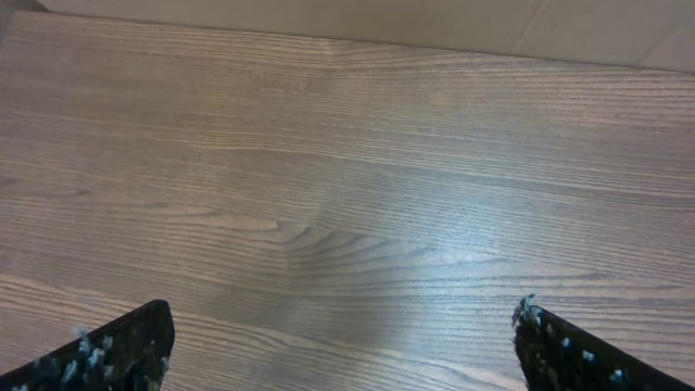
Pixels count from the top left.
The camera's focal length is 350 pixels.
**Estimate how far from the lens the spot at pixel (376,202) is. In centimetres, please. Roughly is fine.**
around 42 cm

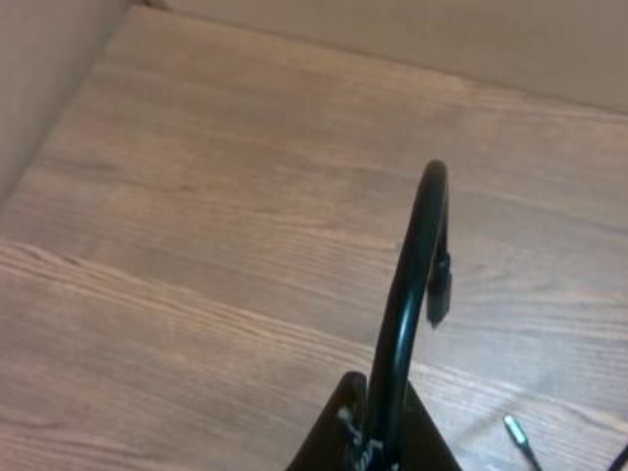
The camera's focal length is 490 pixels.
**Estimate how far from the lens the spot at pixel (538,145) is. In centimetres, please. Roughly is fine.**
around 59 cm

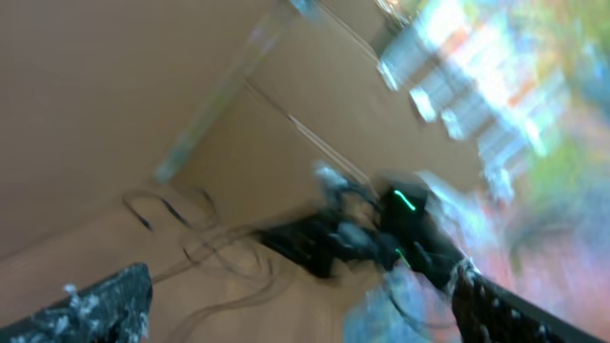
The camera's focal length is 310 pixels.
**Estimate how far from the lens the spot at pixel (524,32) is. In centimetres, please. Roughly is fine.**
around 88 cm

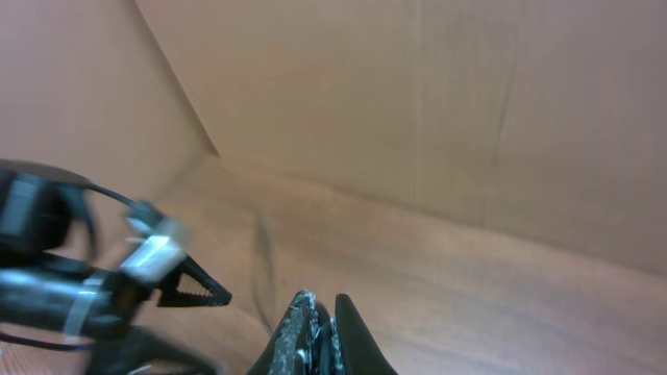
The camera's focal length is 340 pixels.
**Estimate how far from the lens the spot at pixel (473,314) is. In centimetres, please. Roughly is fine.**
around 61 cm

